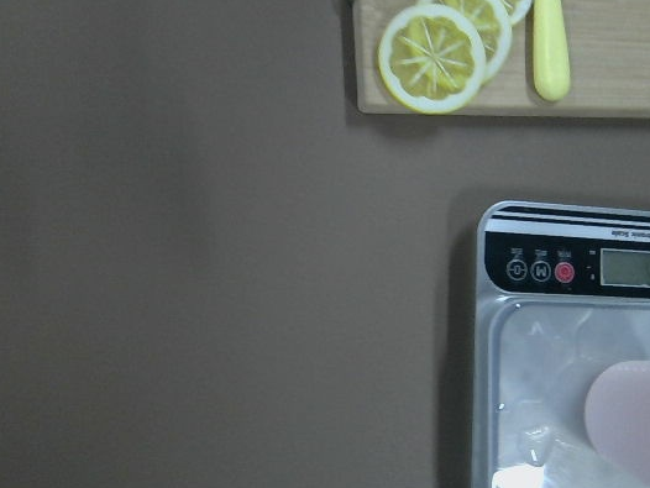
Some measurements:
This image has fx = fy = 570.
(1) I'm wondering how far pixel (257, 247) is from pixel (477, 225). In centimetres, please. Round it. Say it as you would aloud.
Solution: Twelve centimetres.
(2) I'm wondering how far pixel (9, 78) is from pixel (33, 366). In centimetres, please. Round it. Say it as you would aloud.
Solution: Fifteen centimetres.
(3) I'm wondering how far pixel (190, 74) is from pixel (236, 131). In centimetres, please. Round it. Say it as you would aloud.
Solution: Four centimetres.
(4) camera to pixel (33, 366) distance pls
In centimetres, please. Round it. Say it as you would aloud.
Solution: Thirty centimetres.
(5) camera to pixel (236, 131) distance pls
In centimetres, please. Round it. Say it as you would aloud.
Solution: Thirty-two centimetres.
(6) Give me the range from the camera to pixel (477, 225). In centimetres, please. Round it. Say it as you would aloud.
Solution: Thirty-two centimetres.
